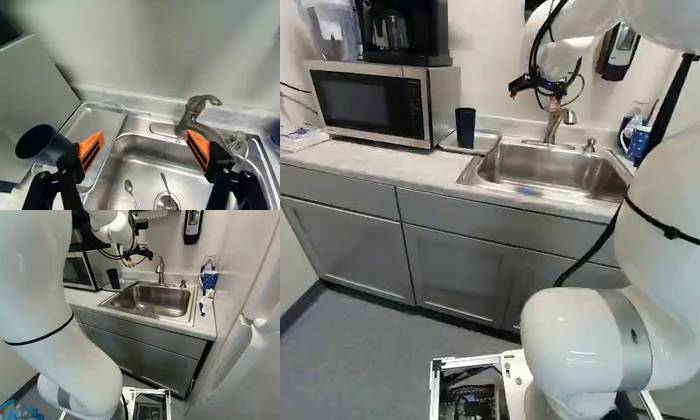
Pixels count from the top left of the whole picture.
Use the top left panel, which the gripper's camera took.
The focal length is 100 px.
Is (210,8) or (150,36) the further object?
(150,36)

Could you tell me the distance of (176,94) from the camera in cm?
42.3

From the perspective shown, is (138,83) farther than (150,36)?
Yes

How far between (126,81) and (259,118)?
1.756ft

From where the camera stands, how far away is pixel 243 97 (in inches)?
14.56

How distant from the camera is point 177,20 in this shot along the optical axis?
0.825 feet

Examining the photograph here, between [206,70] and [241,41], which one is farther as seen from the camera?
[206,70]

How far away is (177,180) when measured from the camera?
0.497 metres

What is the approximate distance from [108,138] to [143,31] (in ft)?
1.253

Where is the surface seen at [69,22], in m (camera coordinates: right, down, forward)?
(-0.223, -0.259, 0.305)

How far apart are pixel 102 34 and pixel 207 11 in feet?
0.913

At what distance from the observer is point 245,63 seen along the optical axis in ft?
0.940

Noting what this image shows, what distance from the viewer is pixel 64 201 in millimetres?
79

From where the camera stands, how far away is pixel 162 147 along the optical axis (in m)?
0.449

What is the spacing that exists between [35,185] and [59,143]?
8.65 inches

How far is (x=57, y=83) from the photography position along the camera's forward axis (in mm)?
379

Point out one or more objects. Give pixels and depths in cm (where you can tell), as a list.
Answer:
- faucet (194, 121)
- drain (167, 204): 45.3 cm
- shallow metal tray (101, 117): 48.8 cm
- dark blue cup (44, 144)

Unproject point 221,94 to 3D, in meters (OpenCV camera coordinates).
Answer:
(0.282, -0.054, 0.379)
